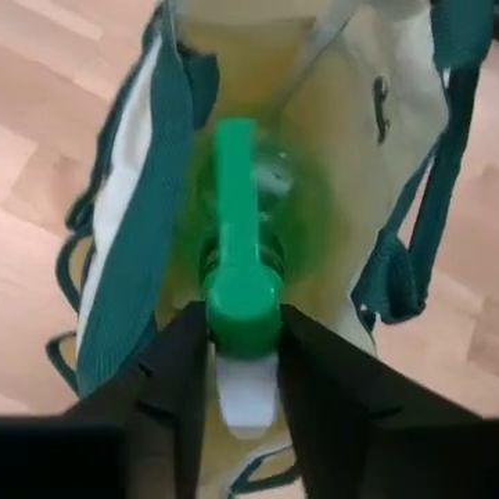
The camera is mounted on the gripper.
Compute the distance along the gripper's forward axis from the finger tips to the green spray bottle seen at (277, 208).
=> Approx. 4.0 centimeters.
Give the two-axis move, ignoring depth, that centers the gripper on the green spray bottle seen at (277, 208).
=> The offset is 1.3 centimeters to the right and 1.8 centimeters up.
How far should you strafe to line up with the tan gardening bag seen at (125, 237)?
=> Probably 3.1 centimeters to the left.
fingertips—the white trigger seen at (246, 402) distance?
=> Approximately 1.9 centimeters.
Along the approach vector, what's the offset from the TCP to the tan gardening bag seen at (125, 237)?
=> Estimated 1.7 centimeters.
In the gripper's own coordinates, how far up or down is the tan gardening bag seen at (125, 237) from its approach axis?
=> Moving 1.6 centimeters up aligns it.
